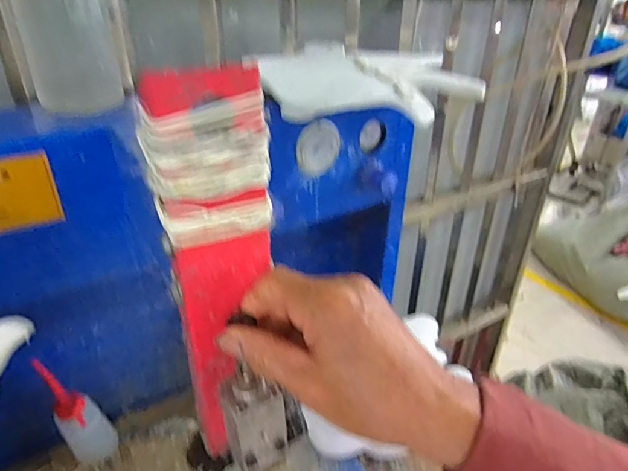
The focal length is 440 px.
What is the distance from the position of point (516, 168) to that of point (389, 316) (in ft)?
2.681

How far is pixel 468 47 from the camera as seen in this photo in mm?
791

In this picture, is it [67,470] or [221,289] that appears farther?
[67,470]

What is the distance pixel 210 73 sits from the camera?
221 mm

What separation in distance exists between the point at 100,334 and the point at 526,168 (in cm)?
87.8

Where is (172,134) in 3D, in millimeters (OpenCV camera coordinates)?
(-70, -50, 219)

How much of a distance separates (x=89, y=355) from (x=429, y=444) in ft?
1.655

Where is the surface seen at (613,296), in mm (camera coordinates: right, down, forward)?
(1177, 239, 1748)

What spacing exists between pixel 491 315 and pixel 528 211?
0.997 ft

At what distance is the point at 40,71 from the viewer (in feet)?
1.285

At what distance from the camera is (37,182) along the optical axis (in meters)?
0.369

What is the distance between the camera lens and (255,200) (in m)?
0.261

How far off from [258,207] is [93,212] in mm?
236

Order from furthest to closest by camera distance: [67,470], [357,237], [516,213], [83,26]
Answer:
1. [516,213]
2. [357,237]
3. [67,470]
4. [83,26]

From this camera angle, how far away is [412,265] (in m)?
0.924

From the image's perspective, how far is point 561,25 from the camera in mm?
826

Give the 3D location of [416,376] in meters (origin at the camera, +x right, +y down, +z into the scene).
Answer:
(0.052, 0.072, 0.226)

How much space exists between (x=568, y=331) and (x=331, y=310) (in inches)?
72.23

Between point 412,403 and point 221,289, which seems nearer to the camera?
point 412,403

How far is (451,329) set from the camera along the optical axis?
3.817 ft

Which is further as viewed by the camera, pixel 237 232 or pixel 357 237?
pixel 357 237

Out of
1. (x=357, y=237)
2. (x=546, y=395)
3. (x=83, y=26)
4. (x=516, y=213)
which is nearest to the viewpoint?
(x=83, y=26)

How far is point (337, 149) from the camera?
0.522 meters
